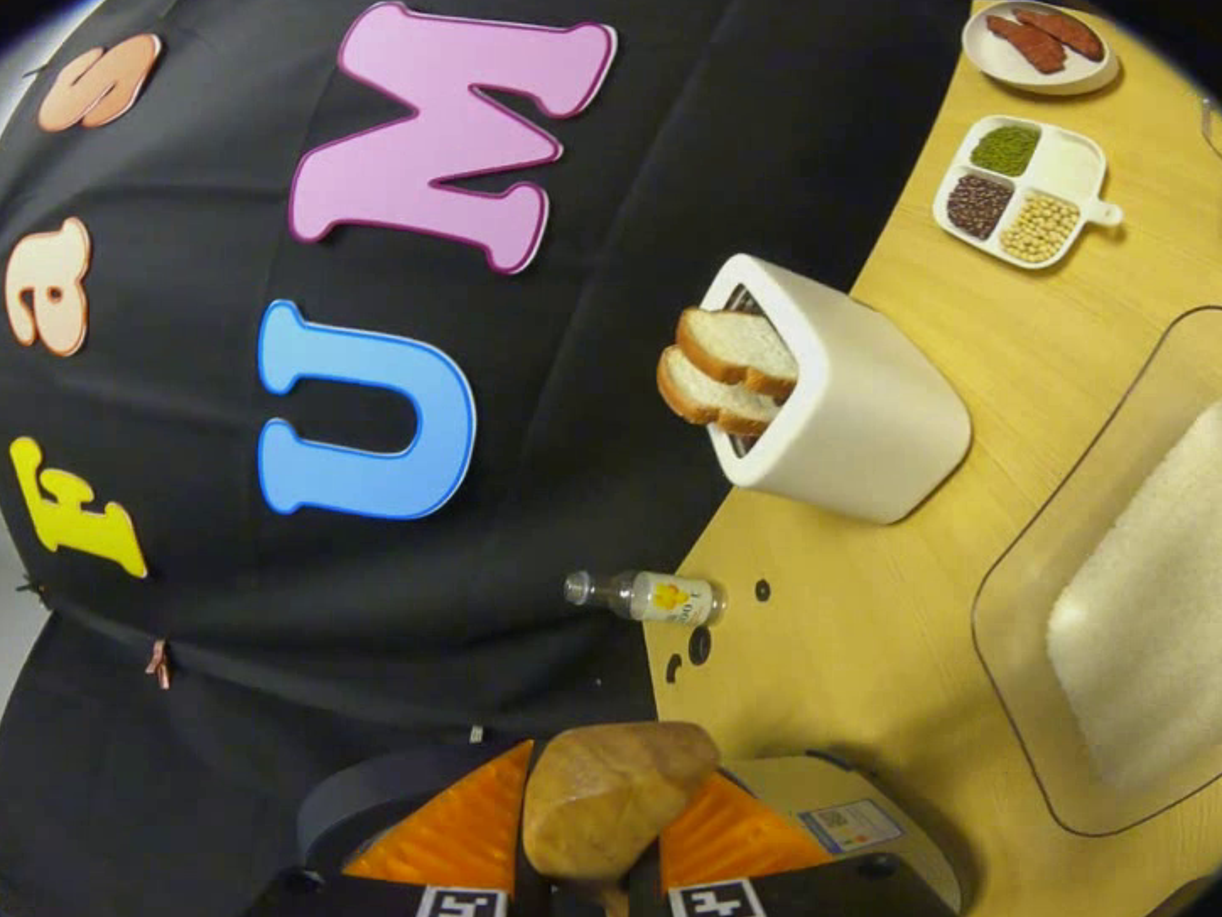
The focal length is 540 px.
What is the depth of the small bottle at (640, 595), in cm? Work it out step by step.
Physical span ≈ 19.2 cm
Edge pixels: (563, 588), (723, 604)
Span in pixels = √((723 − 563)² + (604 − 588)²) = 161 px
Distance from the camera = focal length × physical span / span in pixels = 540 × 19.2 / 161 = 64.4 cm
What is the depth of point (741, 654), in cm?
57.9
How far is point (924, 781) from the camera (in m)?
0.291
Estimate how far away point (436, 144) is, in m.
0.433
